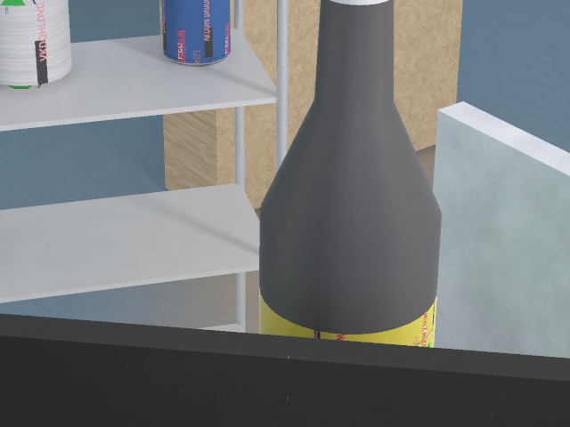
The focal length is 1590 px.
Camera-to-point (361, 335) range in inches? Format: JSON
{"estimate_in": 25.5}
Let me know the depth of point (283, 255). Report lengths in inches. Format: JSON
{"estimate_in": 25.3}
Let me know the depth of point (529, 110). Report lengths in inches. Format: JSON
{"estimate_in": 124.5}
Would you say point (533, 143) or point (291, 323) is farther from the camera? Format: JSON
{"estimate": "point (533, 143)"}
Which would the camera see as farther away: point (66, 384) or point (132, 9)? Format: JSON
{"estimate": "point (132, 9)"}
